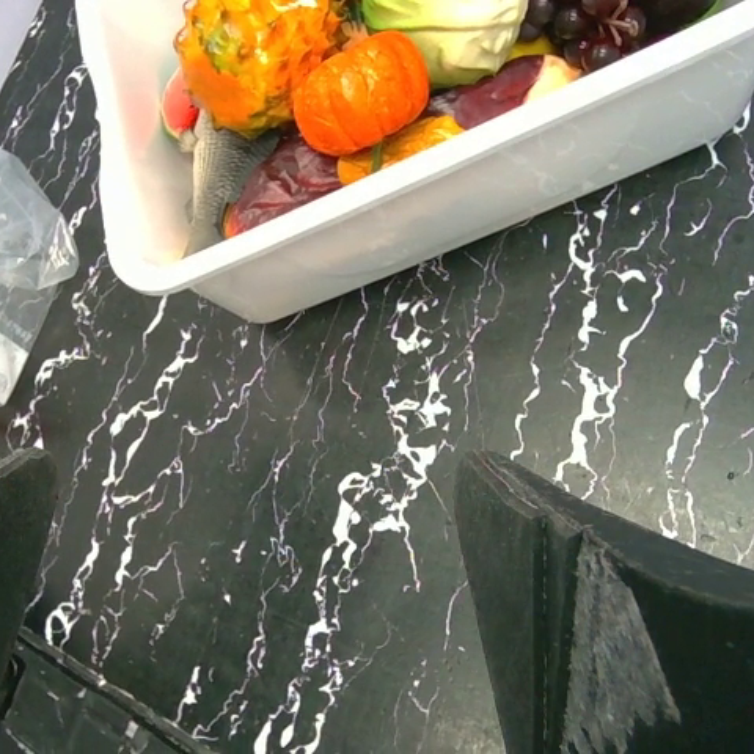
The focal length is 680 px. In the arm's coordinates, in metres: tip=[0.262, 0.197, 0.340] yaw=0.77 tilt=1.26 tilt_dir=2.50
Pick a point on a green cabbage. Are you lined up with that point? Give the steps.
Green cabbage: at (462, 32)
Where the gripper would land if lowered vertically: (492, 568)
Offset right in the picture ≈ 0.037 m, after correcting for the viewing angle (in raw pixels, the point is left of the landing spot)
Offset up in the picture ≈ 0.285 m
Picture right, in the arm's axes = (cos(yaw), sin(yaw)) = (cos(0.77), sin(0.77)) = (0.718, 0.696)
Picture up, in the arm's axes = (-sin(yaw), cos(yaw)) = (-0.696, 0.718)
Move = offset right × picture right + offset up × picture up = 0.037 × (0.718, 0.696) + 0.285 × (-0.696, 0.718) = (-0.172, 0.230) m
New position = tip + move = (0.262, 0.197) + (-0.172, 0.230) = (0.090, 0.427) m
Distance to move = √((-0.172)² + 0.230²) = 0.287 m
Lined up (within 0.02 m)? 0.287 ≥ 0.02, so no
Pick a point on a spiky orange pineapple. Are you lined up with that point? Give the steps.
Spiky orange pineapple: at (248, 43)
Where the gripper would land if lowered vertically: (492, 568)
Offset right in the picture ≈ -0.079 m
Offset up in the picture ≈ 0.289 m
Picture right, in the arm's axes = (cos(yaw), sin(yaw)) = (cos(0.77), sin(0.77)) = (0.718, 0.696)
Picture up, in the arm's axes = (-sin(yaw), cos(yaw)) = (-0.696, 0.718)
Move = offset right × picture right + offset up × picture up = -0.079 × (0.718, 0.696) + 0.289 × (-0.696, 0.718) = (-0.258, 0.153) m
New position = tip + move = (0.262, 0.197) + (-0.258, 0.153) = (0.004, 0.350) m
Distance to move = √((-0.258)² + 0.153²) = 0.300 m
Lined up (within 0.02 m)? 0.300 ≥ 0.02, so no
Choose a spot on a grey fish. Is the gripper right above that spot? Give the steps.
Grey fish: at (226, 156)
Where the gripper would land if lowered vertically: (492, 568)
Offset right in the picture ≈ -0.135 m
Offset up in the picture ≈ 0.280 m
Picture right, in the arm's axes = (cos(yaw), sin(yaw)) = (cos(0.77), sin(0.77)) = (0.718, 0.696)
Picture up, in the arm's axes = (-sin(yaw), cos(yaw)) = (-0.696, 0.718)
Move = offset right × picture right + offset up × picture up = -0.135 × (0.718, 0.696) + 0.280 × (-0.696, 0.718) = (-0.292, 0.107) m
New position = tip + move = (0.262, 0.197) + (-0.292, 0.107) = (-0.030, 0.304) m
Distance to move = √((-0.292)² + 0.107²) = 0.311 m
Lined up (within 0.02 m)? 0.311 ≥ 0.02, so no
